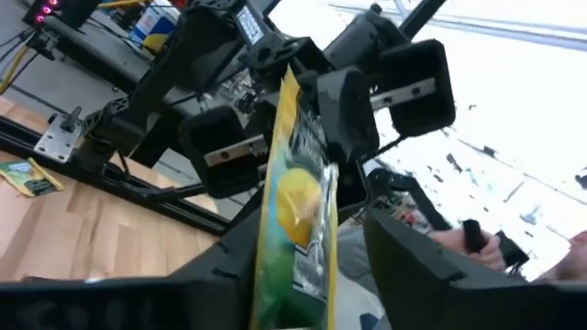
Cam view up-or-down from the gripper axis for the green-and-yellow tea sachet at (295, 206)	up
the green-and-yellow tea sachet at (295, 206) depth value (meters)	0.090
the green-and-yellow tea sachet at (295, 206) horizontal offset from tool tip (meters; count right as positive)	-0.010
